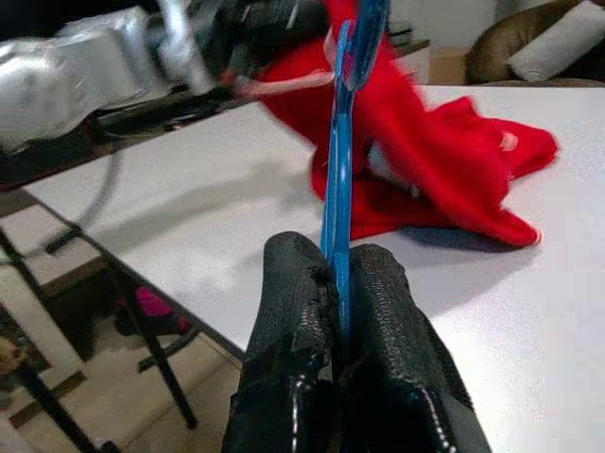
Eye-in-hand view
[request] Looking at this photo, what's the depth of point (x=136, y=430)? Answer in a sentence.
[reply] Point (x=136, y=430) has a depth from the camera of 95.7 centimeters.
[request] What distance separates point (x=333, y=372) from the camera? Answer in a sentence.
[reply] Point (x=333, y=372) is at a depth of 6.2 centimeters.
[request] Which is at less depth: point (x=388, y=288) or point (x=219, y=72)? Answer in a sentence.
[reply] Point (x=388, y=288) and point (x=219, y=72) differ in depth, and the closer of them is point (x=388, y=288).
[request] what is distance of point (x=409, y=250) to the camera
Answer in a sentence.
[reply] The picture puts point (x=409, y=250) at a depth of 30.7 centimeters.
